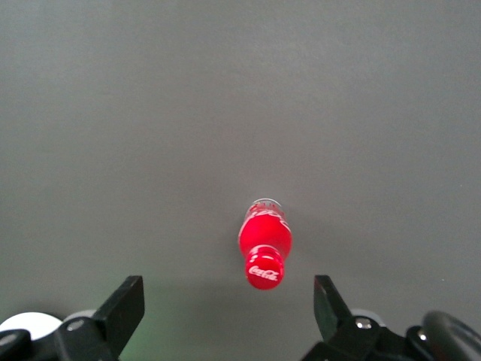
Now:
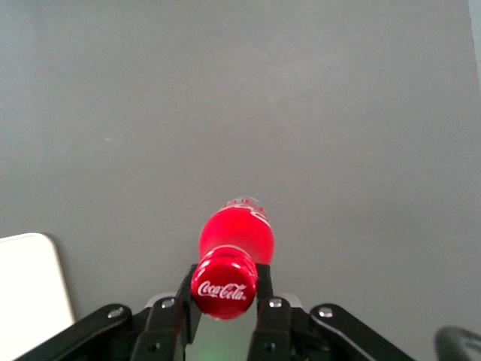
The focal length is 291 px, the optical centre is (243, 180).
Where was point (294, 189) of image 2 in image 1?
[262, 111]
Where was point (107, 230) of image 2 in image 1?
[15, 121]
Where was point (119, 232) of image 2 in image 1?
[29, 126]
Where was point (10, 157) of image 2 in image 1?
out of view
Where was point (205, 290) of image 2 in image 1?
moved
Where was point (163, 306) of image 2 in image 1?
on the gripper
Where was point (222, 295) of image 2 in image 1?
moved
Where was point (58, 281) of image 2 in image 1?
out of view
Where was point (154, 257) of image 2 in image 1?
[67, 167]
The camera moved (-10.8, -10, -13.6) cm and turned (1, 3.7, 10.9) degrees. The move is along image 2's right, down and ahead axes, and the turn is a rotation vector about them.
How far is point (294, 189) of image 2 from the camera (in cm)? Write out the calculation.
Match in image 1: (262, 111)
Lens distortion: small
Corrected for the turn = (262, 111) rotated by (-1, -3.7, -10.9) degrees = (230, 116)
Parallax in y = 116 - 189 = -73 px
Pixels from centre = 116 - 180 = -64 px
Depth = (focal length * move down - pixels from centre * move ahead) / parallax = (291 * (-10) - (-64) * (-13.6)) / (-73) = (-2910 - 870.4) / (-73) = -3780.4 / (-73) = 51.8 cm
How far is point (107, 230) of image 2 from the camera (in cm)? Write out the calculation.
Match in image 1: (15, 121)
Lens distortion: small
Corrected for the turn = (15, 121) rotated by (-1, -3.7, -10.9) degrees = (-24, 171)
Parallax in x = -24 - 107 = -131 px
Pixels from centre = -24 - 243 = -267 px
Depth = (focal length * move right - pixels from centre * move ahead) / parallax = (291 * (-10.8) - (-267) * (-13.6)) / (-131) = (-3142.8 - 3631.2) / (-131) = -6774 / (-131) = 51.7 cm
